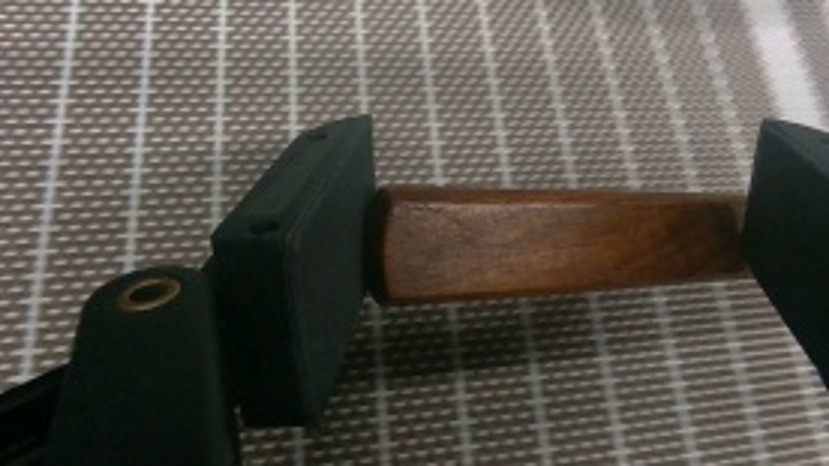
The real-world width of the wooden handle is close to 16 mm.
Looking through the camera, the wooden handle is about 103 mm away.
